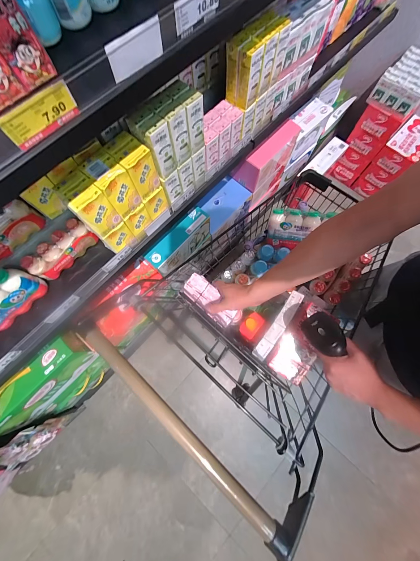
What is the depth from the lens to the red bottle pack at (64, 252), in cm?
57.3
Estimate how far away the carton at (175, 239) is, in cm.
83.7
